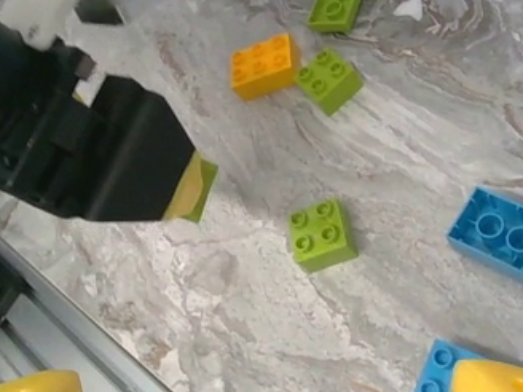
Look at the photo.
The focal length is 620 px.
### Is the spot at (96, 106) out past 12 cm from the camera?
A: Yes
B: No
A

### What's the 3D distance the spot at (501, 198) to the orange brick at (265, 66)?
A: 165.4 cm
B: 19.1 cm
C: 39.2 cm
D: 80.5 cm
B

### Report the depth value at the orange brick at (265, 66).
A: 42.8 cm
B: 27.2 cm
A

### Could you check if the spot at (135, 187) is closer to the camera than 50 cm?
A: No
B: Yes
B

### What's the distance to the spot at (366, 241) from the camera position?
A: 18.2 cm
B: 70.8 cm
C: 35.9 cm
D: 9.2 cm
C

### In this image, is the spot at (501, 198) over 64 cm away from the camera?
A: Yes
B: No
B

